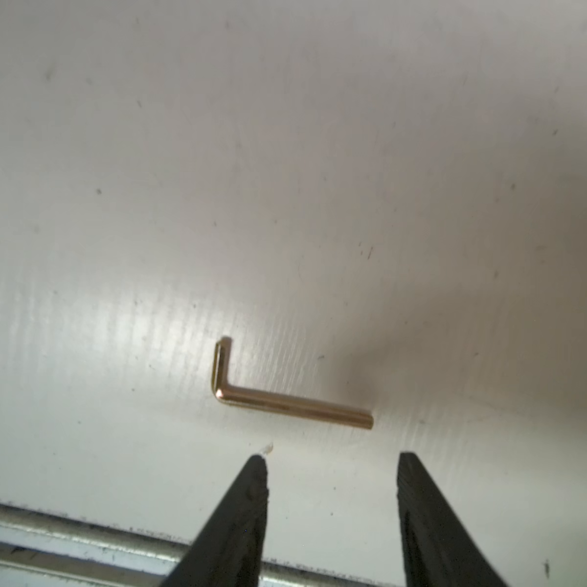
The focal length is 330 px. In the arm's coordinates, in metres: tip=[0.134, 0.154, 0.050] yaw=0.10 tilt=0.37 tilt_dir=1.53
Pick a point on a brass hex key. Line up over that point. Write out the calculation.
Brass hex key: at (293, 401)
Where the gripper would land: (321, 403)
Gap right in the image ≈ -0.012 m
Gap up in the image ≈ 0.001 m
Image right, in the arm's axes = (cos(yaw), sin(yaw)) = (cos(0.10), sin(0.10)) = (0.995, 0.100)
Image up, in the arm's axes = (-sin(yaw), cos(yaw)) = (-0.100, 0.995)
Move = gap right × image right + gap up × image up = -0.012 × (0.995, 0.100) + 0.001 × (-0.100, 0.995) = (-0.012, 0.000) m
New position = tip + move = (0.134, 0.154) + (-0.012, 0.000) = (0.122, 0.154) m
Length of the move = √((-0.012)² + 0.000²) = 0.012 m
Lined up to begin with (within 0.02 m)? 0.012 < 0.02, so yes
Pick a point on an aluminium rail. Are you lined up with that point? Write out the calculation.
Aluminium rail: at (3, 529)
Where the gripper would land: (321, 403)
Gap right in the image ≈ -0.134 m
Gap up in the image ≈ -0.049 m
Image right, in the arm's axes = (cos(yaw), sin(yaw)) = (cos(0.10), sin(0.10)) = (0.995, 0.100)
Image up, in the arm's axes = (-sin(yaw), cos(yaw)) = (-0.100, 0.995)
Move = gap right × image right + gap up × image up = -0.134 × (0.995, 0.100) + (-0.049) × (-0.100, 0.995) = (-0.128, -0.062) m
New position = tip + move = (0.134, 0.154) + (-0.128, -0.062) = (0.006, 0.092) m
Length of the move = √((-0.128)² + (-0.062)²) = 0.142 m
Lined up (within 0.02 m)? 0.142 ≥ 0.02, so no
